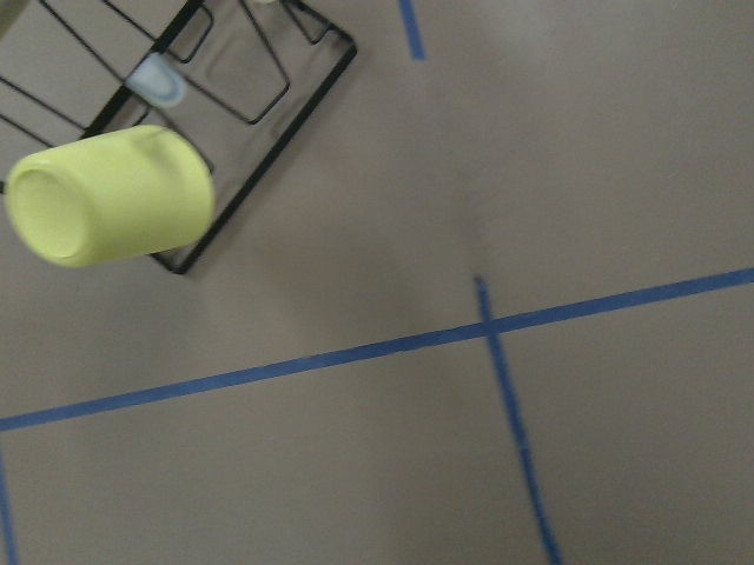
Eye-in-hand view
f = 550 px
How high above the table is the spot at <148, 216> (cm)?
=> It's 11.2cm up.
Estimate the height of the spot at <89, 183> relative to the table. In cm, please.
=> Its height is 14.2cm.
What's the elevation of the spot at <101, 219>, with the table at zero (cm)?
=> It's 13.6cm up.
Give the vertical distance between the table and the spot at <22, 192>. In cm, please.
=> Its height is 14.8cm.
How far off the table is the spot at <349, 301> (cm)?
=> Its height is 0.0cm.
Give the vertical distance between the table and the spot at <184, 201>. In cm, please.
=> It's 9.3cm up.
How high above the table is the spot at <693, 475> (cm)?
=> It's 0.0cm up.
